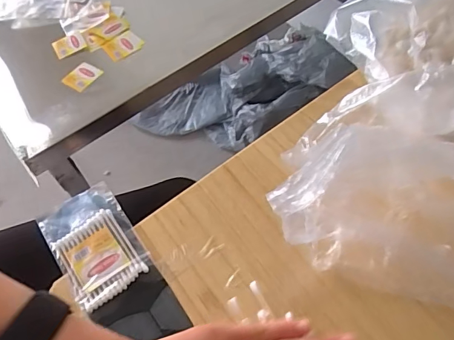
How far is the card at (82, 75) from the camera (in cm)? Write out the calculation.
Edges: (61, 81), (103, 72)
Physical span ≈ 5.8 cm
Span in the image = sqrt((103 - 61)^2 + (81 - 72)^2) = 43 px
Focal length ≈ 430 px
Distance = focal length * physical span / span in the image = 430 * 5.8 / 43 = 58.0 cm
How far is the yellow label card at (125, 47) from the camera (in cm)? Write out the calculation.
Edges: (107, 54), (139, 37)
Physical span ≈ 5.0 cm
Span in the image = sqrt((139 - 107)^2 + (54 - 37)^2) = 36 px
Distance = focal length * physical span / span in the image = 430 * 5.0 / 36 = 59.7 cm
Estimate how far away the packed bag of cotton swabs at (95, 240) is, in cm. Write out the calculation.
Edges: (68, 199), (121, 293)
Physical span ≈ 9.2 cm
Span in the image = sqrt((121 - 68)^2 + (293 - 199)^2) = 108 px
Distance = focal length * physical span / span in the image = 430 * 9.2 / 108 = 36.6 cm
